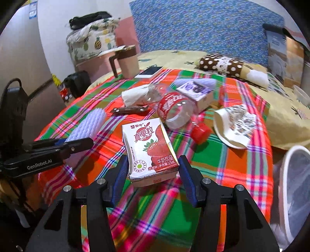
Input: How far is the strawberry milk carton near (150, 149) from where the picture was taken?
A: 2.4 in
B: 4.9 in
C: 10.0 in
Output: B
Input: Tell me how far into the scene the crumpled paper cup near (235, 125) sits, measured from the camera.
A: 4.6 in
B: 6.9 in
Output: B
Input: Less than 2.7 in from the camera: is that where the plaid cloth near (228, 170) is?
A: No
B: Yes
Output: A
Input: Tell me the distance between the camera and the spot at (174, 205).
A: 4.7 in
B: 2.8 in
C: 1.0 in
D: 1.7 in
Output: A
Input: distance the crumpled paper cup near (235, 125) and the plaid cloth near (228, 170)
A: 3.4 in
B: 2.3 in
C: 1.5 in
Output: A
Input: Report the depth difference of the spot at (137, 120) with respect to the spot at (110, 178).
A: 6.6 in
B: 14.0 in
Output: A
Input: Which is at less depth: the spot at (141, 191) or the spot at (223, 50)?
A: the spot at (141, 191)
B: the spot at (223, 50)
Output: A
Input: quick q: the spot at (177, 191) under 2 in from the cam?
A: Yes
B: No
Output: B
